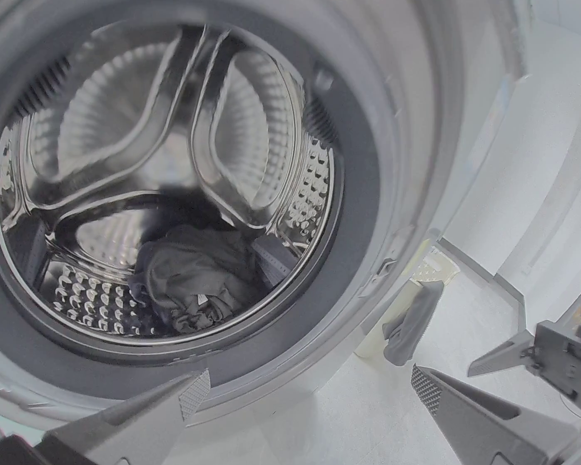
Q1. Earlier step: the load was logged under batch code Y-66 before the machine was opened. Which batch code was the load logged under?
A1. The load was logged under batch code Y-66.

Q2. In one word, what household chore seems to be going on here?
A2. Laundry

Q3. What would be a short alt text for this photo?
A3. Gripper view of an open front-loading washer

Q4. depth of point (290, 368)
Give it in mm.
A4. 259

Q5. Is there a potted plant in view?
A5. No, there isn't one.

